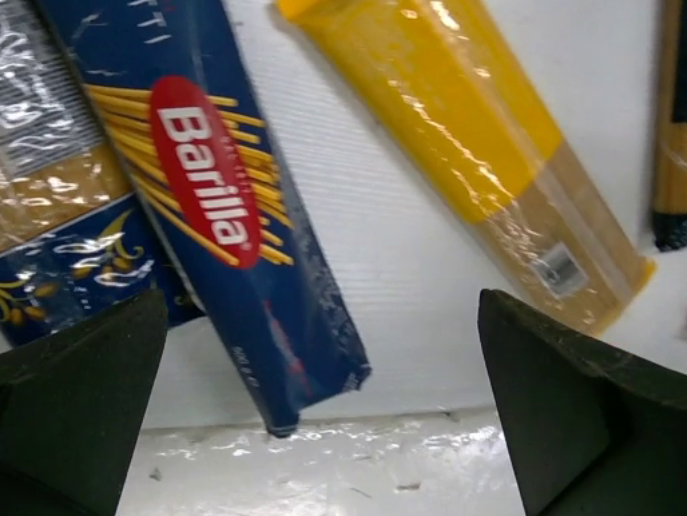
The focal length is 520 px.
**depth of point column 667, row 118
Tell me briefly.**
35 cm from the camera.

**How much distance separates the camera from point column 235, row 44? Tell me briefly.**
21 cm, roughly.

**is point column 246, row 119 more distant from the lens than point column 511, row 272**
No.

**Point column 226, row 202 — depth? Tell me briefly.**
22 cm, roughly.

